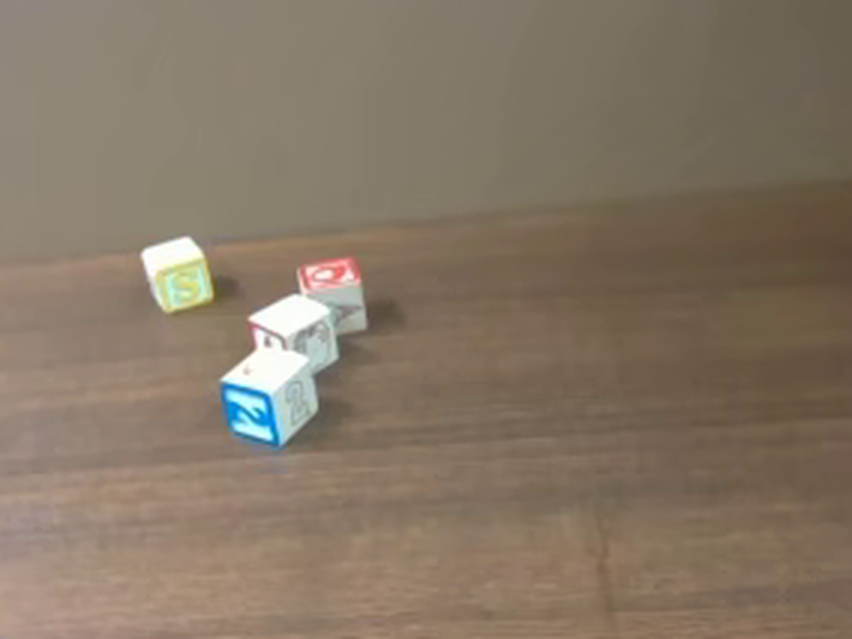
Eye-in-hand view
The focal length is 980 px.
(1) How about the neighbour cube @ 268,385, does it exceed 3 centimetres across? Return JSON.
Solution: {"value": true}
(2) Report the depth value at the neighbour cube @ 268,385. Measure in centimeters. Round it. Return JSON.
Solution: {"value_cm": 43}
